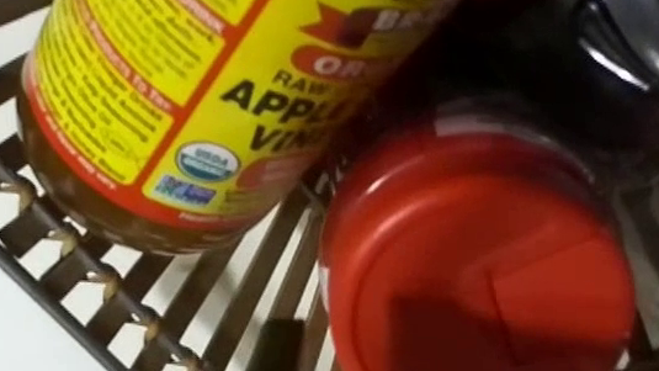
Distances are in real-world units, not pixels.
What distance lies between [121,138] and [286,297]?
0.332 ft

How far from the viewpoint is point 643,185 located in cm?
21.2

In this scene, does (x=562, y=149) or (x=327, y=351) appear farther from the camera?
(x=327, y=351)

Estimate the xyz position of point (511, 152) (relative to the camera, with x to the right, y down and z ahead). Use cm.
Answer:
(3.7, -0.7, 18.1)

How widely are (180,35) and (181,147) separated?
28mm

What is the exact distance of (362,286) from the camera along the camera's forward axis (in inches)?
7.19

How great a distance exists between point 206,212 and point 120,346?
2.36 inches

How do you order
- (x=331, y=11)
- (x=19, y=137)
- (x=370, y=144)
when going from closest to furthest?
(x=331, y=11) < (x=370, y=144) < (x=19, y=137)

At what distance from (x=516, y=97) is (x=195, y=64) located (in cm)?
7.6

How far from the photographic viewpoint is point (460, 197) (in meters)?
0.175

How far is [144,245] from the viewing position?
0.224 m

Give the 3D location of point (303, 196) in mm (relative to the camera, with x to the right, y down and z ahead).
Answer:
(-8, 4, 299)

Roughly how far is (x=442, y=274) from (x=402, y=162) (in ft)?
0.081

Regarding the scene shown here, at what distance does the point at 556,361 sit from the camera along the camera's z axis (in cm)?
18.9

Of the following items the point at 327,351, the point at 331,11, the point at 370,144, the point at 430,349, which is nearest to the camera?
the point at 331,11

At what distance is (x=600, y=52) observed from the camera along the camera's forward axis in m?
0.199

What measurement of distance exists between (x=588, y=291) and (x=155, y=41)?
0.099 meters

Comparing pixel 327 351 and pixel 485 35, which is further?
pixel 327 351

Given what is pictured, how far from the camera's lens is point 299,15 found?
16.4cm

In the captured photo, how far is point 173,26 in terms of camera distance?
173 millimetres

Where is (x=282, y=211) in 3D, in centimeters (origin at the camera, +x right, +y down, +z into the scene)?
(-1.5, 0.8, 29.0)

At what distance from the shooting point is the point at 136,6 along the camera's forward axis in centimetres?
17.6

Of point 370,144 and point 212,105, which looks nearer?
point 212,105
